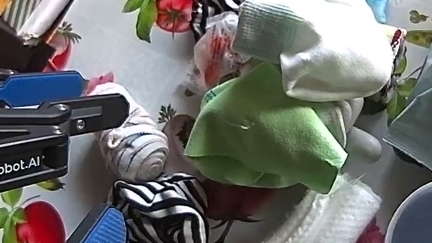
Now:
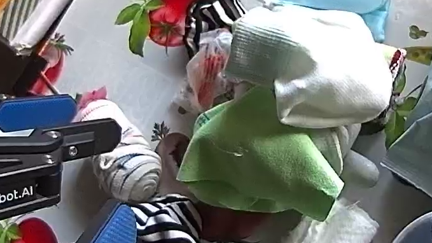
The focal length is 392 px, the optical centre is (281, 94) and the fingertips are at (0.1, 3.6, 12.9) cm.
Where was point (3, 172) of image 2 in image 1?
[10, 141]
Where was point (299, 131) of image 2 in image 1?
[304, 104]
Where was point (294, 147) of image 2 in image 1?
[299, 119]
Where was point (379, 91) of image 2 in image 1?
[380, 65]
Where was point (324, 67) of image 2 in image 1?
[327, 41]
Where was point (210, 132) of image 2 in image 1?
[217, 107]
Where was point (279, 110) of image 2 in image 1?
[285, 82]
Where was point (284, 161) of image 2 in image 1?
[288, 133]
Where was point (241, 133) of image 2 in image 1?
[247, 107]
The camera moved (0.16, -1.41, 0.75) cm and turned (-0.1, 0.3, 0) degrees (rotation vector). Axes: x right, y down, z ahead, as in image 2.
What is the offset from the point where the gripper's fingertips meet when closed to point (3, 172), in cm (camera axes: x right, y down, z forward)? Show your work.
In image 1: (10, 141)
Lens distortion: too large to triangulate
Estimated depth ~ 11.1 cm
Right of the camera ~ -9.8 cm
Down from the camera ~ 2.7 cm
From the fingertips = (right, down, depth) - fingertips = (-9.8, 2.7, 11.1) - (0.1, 3.6, 12.9) = (-9.9, -0.9, -1.8) cm
Between the fingers? no
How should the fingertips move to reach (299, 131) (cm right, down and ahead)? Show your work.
In image 1: (304, 104)
Lens distortion: small
Corrected for the turn = (304, 104) rotated by (0.1, -0.3, 0) degrees = (302, 103)
Shift in y = 103 - 131 = -28 px
Pixels from centre = 103 - 94 = 9 px
Depth = (focal length * move down - pixels from centre * move ahead) / shift = (392 * (-1.41) - 9 * 0.75) / (-28) = (-552.72 - 6.75) / (-28) = -559.47 / (-28) = 20.0 cm
Right of the camera = (x - centre x) * depth / focal length = (299 - 281) * 20.0 / 392 = 0.9 cm
Down from the camera = (y - centre y) * depth / focal length = (131 - 94) * 20.0 / 392 = 1.9 cm
From the fingertips = (right, down, depth) - fingertips = (0.9, 1.9, 20.0) - (0.1, 3.6, 12.9) = (0.8, -1.7, 7.1) cm
Between the fingers? no
